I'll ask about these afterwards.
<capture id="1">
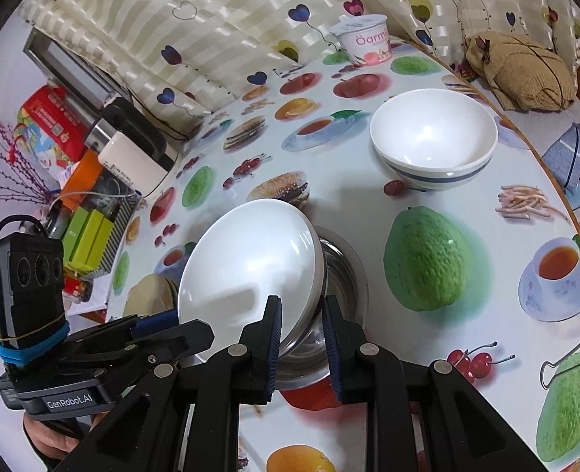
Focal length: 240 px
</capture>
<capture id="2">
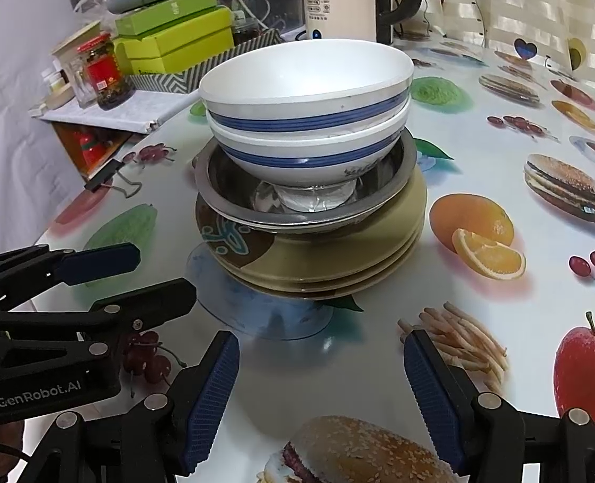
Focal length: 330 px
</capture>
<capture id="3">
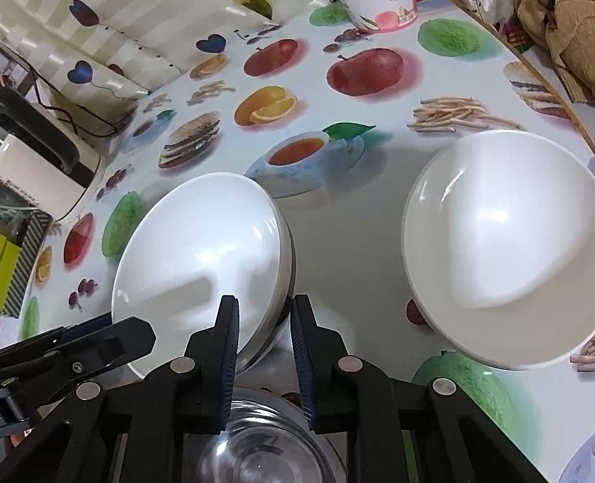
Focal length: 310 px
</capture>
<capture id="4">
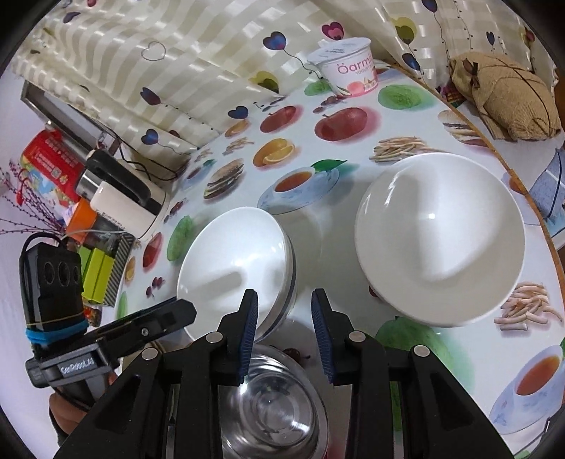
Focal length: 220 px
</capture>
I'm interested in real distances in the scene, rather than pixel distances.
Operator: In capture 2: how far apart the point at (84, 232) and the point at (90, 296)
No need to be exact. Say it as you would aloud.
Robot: eighty-six millimetres
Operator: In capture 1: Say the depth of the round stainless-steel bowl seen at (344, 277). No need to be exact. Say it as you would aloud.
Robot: one hundred sixty-five millimetres
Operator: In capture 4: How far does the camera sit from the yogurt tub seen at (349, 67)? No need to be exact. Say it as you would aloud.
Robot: two hundred forty-two millimetres
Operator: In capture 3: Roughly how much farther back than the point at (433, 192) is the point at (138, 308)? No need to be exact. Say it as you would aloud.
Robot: twenty-eight millimetres
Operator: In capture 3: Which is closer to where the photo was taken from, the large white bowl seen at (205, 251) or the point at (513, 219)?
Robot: the point at (513, 219)
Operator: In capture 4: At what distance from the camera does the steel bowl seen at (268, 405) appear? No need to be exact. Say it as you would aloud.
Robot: one hundred fifty-five millimetres
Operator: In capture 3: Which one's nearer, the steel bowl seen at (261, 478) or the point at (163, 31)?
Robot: the steel bowl seen at (261, 478)
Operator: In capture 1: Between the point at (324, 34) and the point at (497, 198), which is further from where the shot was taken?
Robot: the point at (324, 34)
